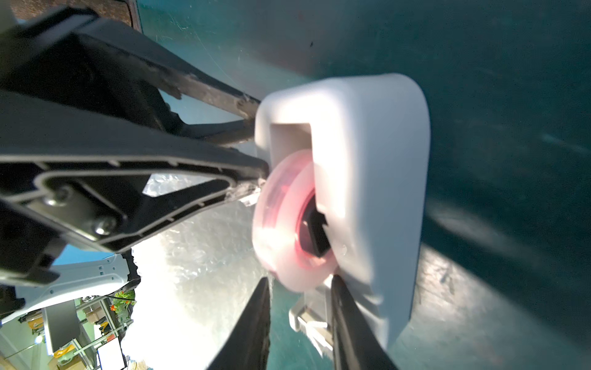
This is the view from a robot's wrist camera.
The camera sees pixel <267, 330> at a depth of 9.6 centimeters.
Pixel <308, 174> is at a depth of 7.6 centimeters.
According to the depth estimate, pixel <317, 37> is 11.4 centimeters from the camera.
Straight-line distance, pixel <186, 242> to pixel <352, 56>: 13.9 centimeters.
